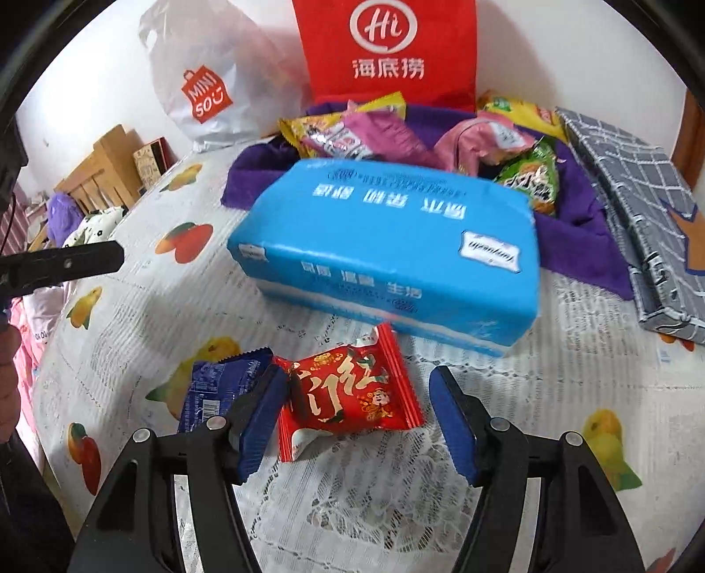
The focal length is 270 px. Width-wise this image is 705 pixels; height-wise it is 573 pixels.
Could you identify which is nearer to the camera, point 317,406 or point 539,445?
point 539,445

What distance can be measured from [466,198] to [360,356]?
9.3cm

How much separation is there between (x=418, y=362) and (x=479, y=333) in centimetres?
3.9

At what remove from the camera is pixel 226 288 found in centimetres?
18.6

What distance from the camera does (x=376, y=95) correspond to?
287 mm

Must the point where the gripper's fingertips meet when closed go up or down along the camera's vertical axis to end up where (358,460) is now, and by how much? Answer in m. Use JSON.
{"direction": "down", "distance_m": 0.041}

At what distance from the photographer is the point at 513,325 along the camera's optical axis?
9.8 cm

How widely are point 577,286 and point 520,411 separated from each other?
4.24 inches

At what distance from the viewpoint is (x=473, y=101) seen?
0.253 metres

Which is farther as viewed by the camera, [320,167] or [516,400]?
[320,167]

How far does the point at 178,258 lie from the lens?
0.215 meters

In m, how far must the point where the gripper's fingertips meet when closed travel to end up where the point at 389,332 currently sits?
0.026

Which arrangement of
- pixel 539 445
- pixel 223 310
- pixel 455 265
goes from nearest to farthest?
pixel 539 445 < pixel 455 265 < pixel 223 310

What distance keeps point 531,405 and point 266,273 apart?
0.162m

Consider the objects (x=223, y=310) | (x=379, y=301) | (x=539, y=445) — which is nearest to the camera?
(x=539, y=445)

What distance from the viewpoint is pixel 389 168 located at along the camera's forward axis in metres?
0.140

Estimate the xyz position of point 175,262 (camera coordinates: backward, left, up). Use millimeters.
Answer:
(-212, 172, 35)

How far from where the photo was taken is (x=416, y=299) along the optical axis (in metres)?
0.111

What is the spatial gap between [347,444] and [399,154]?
0.661 ft

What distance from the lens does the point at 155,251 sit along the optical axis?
0.757 ft

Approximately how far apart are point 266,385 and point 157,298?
0.571 feet

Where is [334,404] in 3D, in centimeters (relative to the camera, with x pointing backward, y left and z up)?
(-11.1, 1.0, -4.5)

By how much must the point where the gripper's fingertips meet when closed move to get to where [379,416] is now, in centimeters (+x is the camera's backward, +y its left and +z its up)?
(1.8, -0.8, -1.4)

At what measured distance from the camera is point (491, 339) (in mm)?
114

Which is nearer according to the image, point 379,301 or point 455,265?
point 455,265

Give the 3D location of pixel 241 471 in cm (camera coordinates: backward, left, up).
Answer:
(-6.0, 3.3, -4.9)

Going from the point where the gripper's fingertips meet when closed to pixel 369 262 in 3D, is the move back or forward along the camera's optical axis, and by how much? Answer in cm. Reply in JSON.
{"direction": "back", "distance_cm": 2.0}
